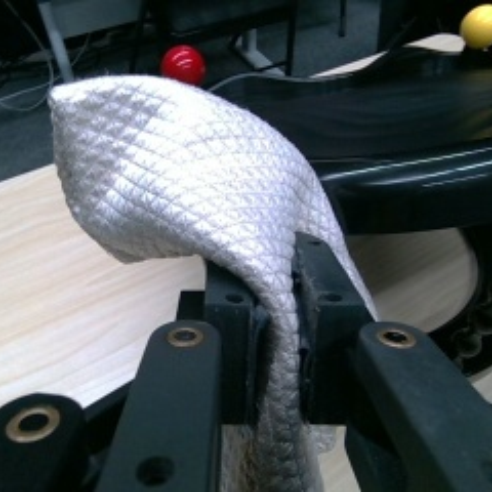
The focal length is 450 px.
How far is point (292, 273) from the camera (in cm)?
9.2
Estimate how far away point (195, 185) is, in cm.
9.1
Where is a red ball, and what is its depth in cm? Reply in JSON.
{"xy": [181, 66], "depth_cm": 31.0}
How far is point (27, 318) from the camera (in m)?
0.35
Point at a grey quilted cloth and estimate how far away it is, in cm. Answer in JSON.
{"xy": [187, 179], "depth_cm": 9.1}
